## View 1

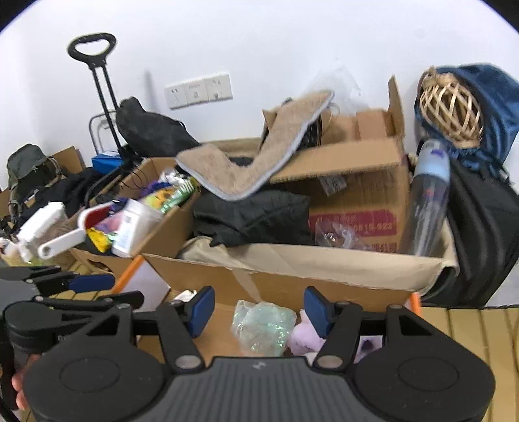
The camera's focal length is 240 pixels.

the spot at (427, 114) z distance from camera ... 45 centimeters
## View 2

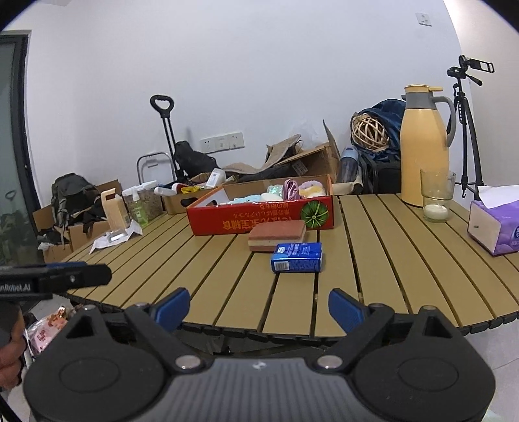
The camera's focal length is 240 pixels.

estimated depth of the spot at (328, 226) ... 47 centimeters
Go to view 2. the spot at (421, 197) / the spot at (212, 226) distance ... 51 centimeters
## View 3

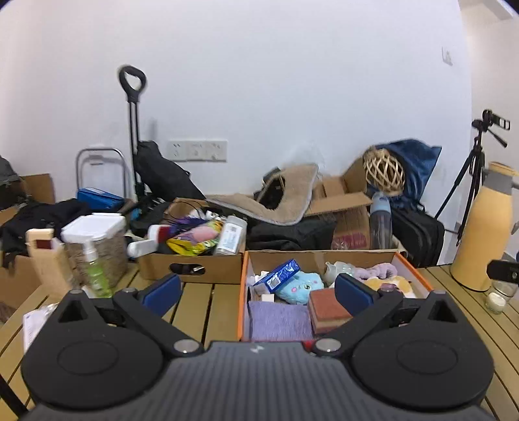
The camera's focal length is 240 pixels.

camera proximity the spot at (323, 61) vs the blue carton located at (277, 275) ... The blue carton located at (277, 275)
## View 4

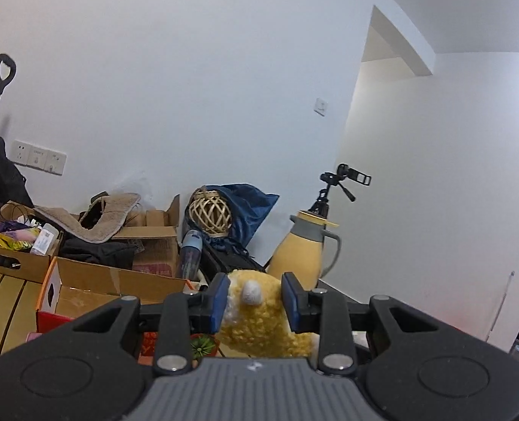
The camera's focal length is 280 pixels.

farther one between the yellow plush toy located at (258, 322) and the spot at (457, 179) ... The spot at (457, 179)
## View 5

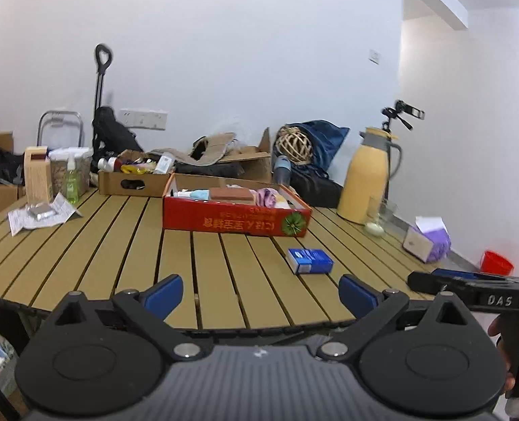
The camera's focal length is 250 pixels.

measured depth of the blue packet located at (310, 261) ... 43 centimeters
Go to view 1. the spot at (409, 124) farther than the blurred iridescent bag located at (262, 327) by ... 36 centimeters
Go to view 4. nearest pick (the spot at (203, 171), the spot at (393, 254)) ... The spot at (203, 171)
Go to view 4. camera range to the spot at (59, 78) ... 83 centimeters
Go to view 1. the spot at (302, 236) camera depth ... 32 centimeters
